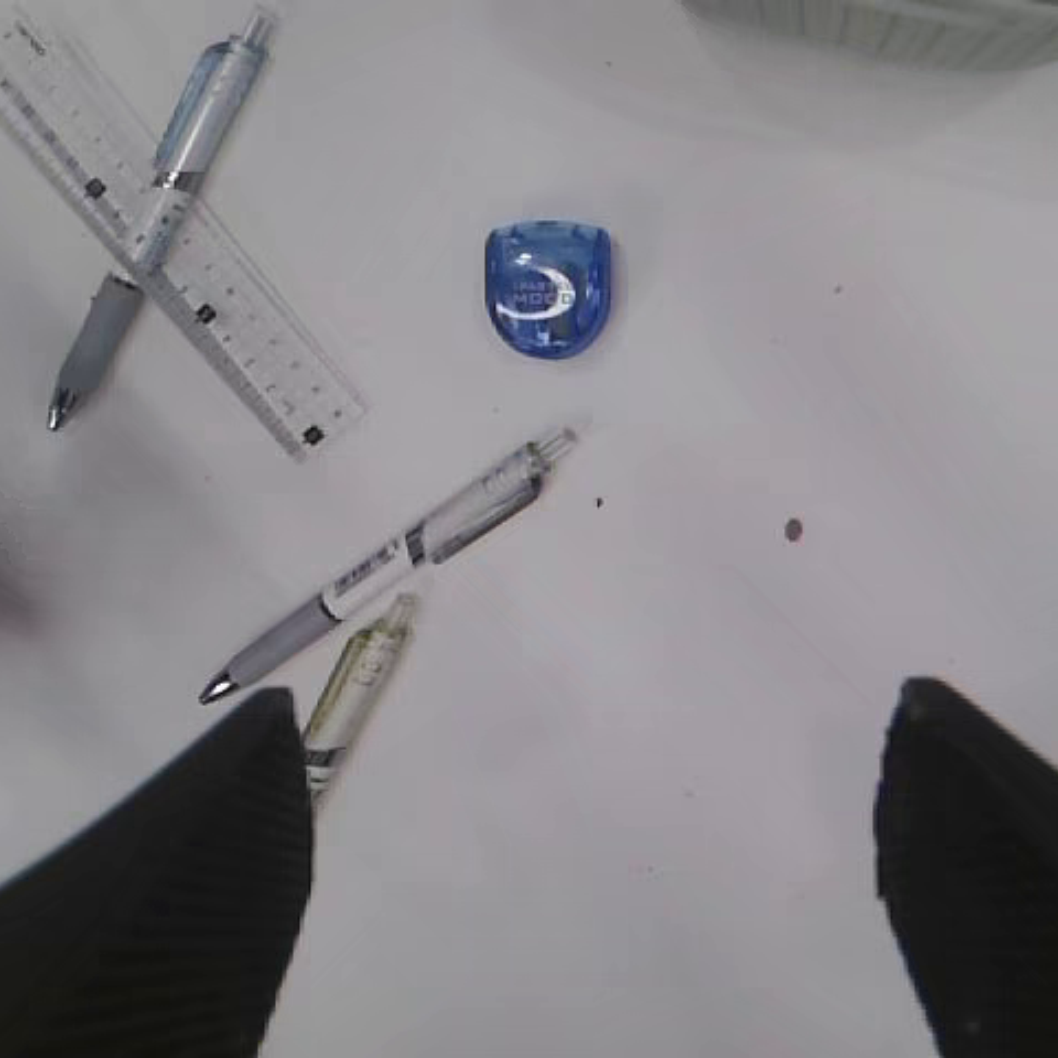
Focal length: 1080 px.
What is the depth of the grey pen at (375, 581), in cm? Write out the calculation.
Actual span ≈ 15.0 cm
Endpoints: (204, 702), (574, 442)
Apparent span = √((574 − 204)² + (702 − 442)²) = 452 px
Distance from the camera = focal length × actual span / apparent span = 1080 × 15.0 / 452 = 35.8 cm
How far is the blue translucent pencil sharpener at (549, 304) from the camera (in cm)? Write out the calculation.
Actual span ≈ 4.0 cm
Endpoints: (549, 221), (549, 358)
Apparent span = 358 − 221 = 137 px
Distance from the camera = focal length × actual span / apparent span = 1080 × 4.0 / 137 = 31.5 cm
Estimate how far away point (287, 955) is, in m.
0.111
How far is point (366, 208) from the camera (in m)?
0.340
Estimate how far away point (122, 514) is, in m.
0.361
